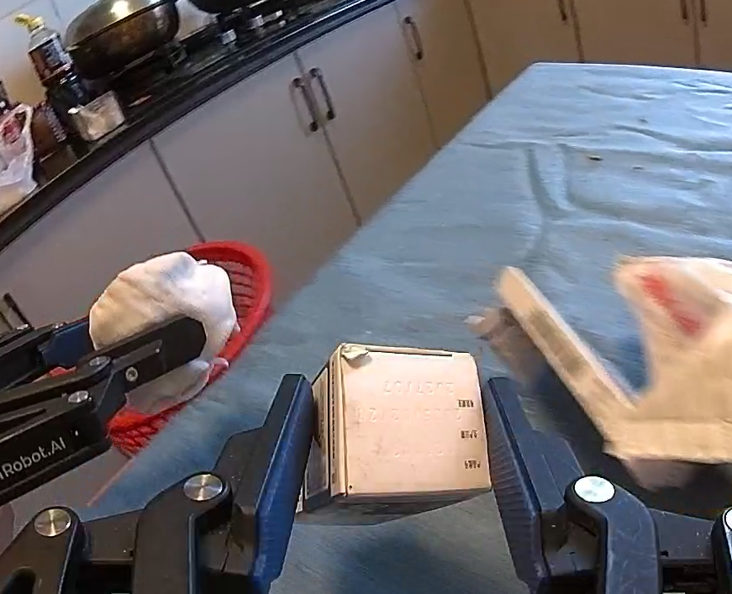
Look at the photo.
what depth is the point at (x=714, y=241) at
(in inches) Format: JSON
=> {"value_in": 10.6}
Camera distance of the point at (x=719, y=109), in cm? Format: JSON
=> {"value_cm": 38.1}
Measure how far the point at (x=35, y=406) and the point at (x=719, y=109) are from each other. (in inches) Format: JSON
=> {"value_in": 21.5}
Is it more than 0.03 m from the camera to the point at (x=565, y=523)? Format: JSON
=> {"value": true}
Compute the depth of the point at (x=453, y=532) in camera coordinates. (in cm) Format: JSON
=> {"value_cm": 20.0}
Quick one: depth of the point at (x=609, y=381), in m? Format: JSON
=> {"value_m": 0.174}
